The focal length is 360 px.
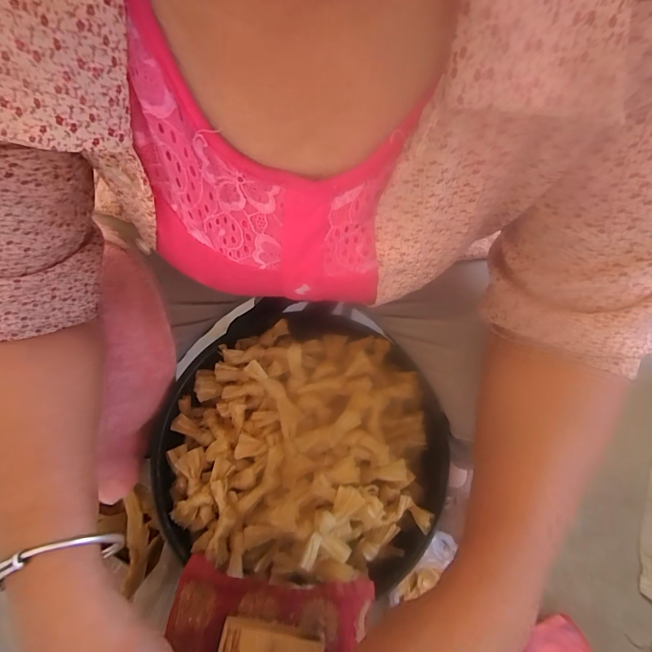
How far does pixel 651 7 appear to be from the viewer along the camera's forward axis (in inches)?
4.72

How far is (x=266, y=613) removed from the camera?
272 mm

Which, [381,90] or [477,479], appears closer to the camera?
[381,90]

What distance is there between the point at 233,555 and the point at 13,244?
31.5 cm

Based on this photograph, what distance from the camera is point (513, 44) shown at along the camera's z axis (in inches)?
4.95

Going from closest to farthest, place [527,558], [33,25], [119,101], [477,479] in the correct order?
[33,25] < [119,101] < [527,558] < [477,479]

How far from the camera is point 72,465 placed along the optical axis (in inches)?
8.83

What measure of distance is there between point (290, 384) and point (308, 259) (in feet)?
0.618

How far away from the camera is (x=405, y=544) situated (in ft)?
1.237

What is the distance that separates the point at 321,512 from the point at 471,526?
14.5cm

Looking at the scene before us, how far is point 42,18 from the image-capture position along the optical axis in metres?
0.122

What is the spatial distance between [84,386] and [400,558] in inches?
13.26

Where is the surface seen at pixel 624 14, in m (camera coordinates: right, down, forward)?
(0.100, -0.104, 0.122)

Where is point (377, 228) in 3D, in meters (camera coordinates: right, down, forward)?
(0.029, -0.054, 0.201)

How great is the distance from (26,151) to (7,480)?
0.573 ft

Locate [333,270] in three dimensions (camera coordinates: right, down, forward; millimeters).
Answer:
(5, -36, 238)

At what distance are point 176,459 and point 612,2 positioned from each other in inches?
17.58

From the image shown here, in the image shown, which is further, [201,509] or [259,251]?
[201,509]

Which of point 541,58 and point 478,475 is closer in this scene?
point 541,58

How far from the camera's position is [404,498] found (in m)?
0.366

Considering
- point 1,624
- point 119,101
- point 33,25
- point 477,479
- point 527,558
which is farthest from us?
point 1,624

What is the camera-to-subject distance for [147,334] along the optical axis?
33.9 cm

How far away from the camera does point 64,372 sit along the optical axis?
0.811 ft
